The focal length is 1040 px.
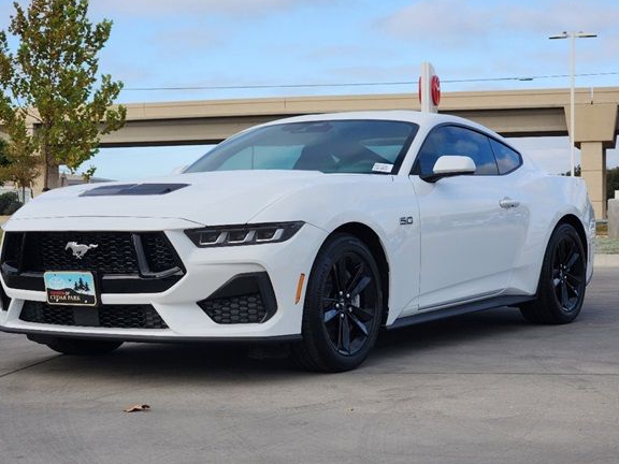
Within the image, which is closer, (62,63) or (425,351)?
(425,351)

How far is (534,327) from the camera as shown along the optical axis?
25.9 feet

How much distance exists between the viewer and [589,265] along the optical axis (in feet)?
27.6

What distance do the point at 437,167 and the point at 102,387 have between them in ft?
7.93

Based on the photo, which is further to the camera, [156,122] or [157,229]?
[156,122]

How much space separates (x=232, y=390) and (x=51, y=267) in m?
1.21

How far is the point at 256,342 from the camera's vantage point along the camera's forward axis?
5308 millimetres

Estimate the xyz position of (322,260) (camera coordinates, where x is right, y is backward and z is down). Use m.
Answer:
(0.07, -5.58, 0.15)

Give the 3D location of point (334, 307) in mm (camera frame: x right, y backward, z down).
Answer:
(139, -5749, 417)

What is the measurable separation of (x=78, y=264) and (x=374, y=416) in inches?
72.4

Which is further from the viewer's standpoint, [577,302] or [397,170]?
[577,302]

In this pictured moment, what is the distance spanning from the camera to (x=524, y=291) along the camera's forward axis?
7.52 m

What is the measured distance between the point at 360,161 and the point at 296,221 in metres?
1.22

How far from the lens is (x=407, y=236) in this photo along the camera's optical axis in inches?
245

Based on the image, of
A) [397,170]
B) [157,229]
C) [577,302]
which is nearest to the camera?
[157,229]

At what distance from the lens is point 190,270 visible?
526 centimetres

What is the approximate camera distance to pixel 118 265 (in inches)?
213

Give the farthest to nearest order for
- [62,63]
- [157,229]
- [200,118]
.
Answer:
[200,118]
[62,63]
[157,229]

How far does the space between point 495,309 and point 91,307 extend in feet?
14.6

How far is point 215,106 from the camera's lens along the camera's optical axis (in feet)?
200

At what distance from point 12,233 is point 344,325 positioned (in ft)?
6.33

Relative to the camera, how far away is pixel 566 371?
5862 mm

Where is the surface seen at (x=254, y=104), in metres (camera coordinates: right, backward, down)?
(-3.19, -60.23, -7.35)
